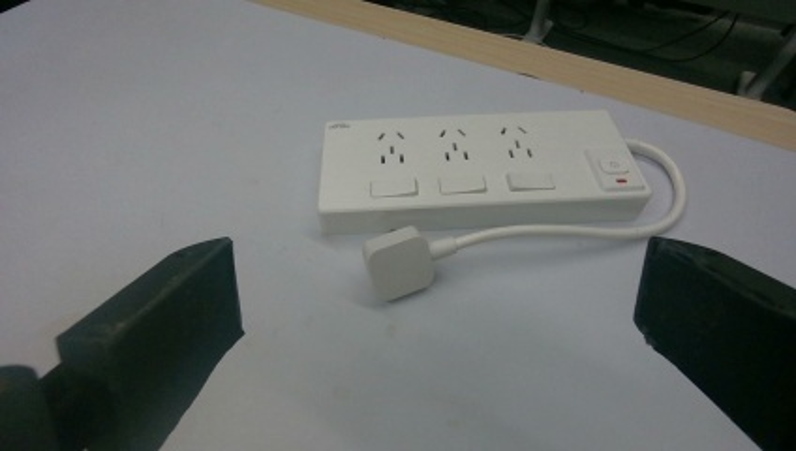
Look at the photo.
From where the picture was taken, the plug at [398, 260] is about 22.7 cm away.
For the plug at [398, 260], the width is 3.6 cm.
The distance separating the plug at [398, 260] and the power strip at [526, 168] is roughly 11.2 cm.
